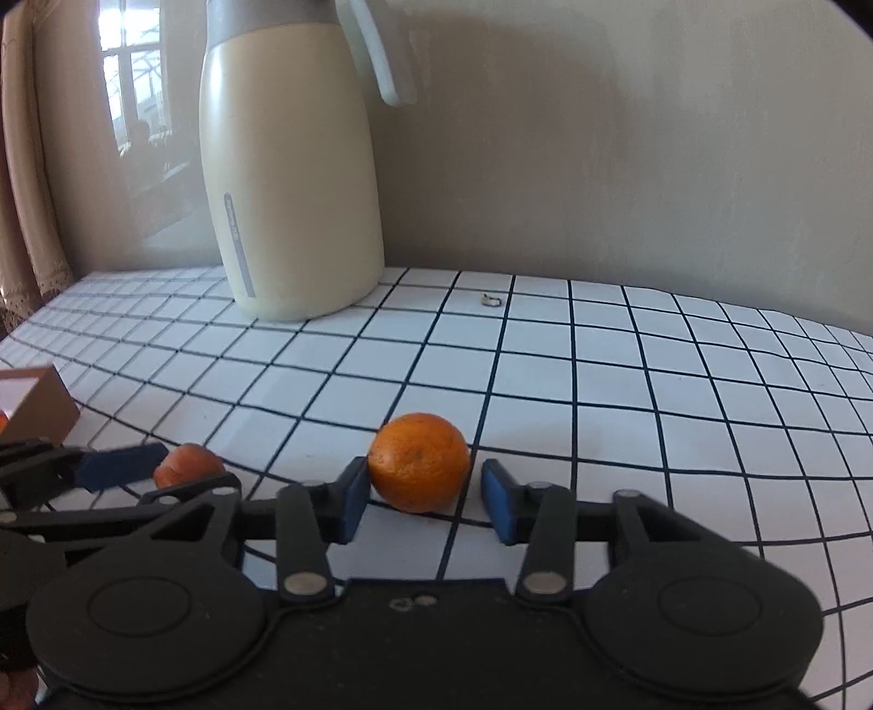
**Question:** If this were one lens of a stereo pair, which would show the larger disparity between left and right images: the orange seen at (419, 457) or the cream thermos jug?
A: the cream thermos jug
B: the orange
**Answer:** B

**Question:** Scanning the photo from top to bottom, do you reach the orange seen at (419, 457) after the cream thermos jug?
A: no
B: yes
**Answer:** B

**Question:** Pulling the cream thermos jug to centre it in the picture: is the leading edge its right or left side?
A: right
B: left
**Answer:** A

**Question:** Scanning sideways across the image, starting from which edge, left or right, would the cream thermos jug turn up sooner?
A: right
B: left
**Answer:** B

